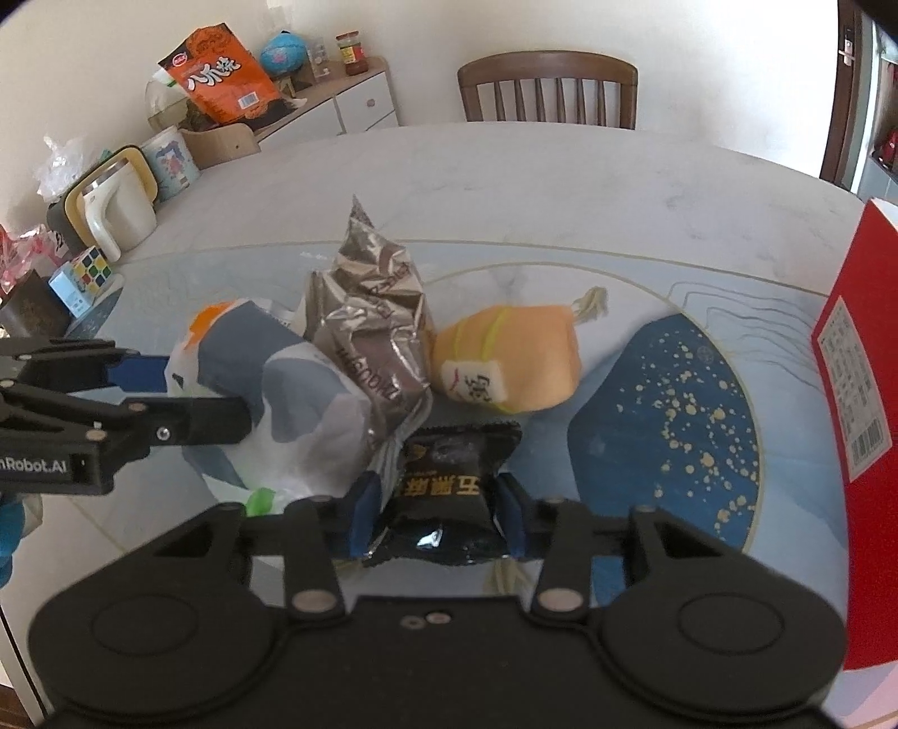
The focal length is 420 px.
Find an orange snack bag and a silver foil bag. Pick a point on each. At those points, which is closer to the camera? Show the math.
Orange snack bag: at (225, 82), depth ≈ 55.4 cm
Silver foil bag: at (366, 307), depth ≈ 13.7 cm
Depths: 13.7 < 55.4
Closer: silver foil bag
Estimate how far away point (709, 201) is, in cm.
29.9
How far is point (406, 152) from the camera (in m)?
0.45
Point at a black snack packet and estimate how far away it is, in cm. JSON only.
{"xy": [438, 515], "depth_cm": 12.9}
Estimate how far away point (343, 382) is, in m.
0.13
